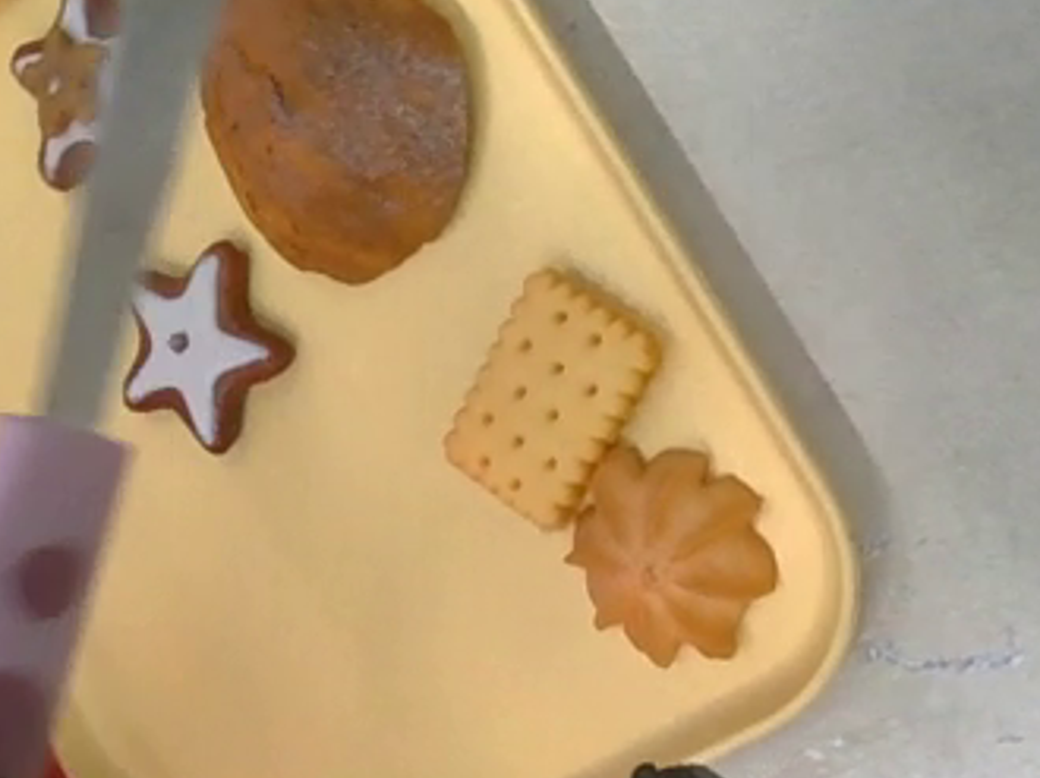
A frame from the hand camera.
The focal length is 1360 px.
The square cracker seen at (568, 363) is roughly 3 centimetres across.
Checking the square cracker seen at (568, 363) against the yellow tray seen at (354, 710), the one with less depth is the square cracker.
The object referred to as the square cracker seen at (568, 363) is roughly 5 centimetres long.
